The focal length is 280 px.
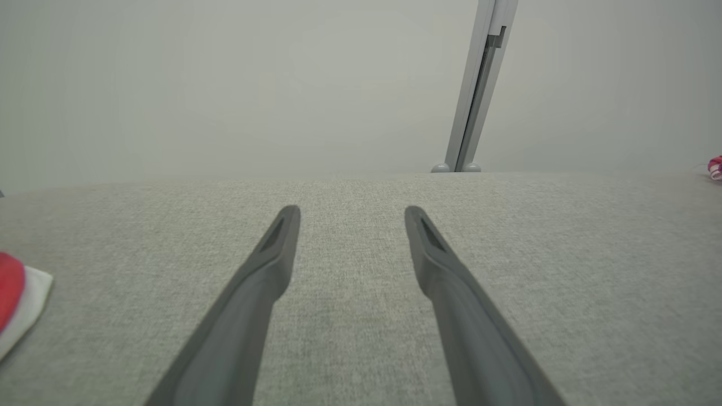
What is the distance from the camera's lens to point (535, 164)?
616 mm

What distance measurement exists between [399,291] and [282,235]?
0.261ft

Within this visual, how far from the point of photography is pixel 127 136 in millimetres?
499

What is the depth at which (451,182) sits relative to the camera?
265 millimetres

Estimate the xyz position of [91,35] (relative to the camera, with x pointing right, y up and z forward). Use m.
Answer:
(-0.431, 0.256, 0.410)

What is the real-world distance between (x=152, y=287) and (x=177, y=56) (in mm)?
451

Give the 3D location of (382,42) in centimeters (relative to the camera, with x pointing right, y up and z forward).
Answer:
(3.4, 25.9, 45.8)

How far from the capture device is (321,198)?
0.229 meters

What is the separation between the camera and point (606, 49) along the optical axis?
0.496m

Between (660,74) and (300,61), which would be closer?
(300,61)

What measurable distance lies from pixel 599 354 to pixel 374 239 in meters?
0.121

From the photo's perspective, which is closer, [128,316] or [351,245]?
[128,316]

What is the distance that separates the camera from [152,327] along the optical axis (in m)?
0.121

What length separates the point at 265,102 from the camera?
491 millimetres

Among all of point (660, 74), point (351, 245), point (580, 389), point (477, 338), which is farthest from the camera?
point (660, 74)

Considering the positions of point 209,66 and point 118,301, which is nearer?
point 118,301

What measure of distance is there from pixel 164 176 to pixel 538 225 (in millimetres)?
626

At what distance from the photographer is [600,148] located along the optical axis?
60.7 cm

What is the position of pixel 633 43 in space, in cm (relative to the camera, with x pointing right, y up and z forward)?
(51.2, 29.0, 49.3)

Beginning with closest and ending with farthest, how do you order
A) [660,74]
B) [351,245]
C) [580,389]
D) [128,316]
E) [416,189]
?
1. [580,389]
2. [128,316]
3. [351,245]
4. [416,189]
5. [660,74]

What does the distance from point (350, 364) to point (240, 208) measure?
0.482ft

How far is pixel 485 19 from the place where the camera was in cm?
45.9

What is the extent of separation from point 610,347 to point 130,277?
23.9 cm
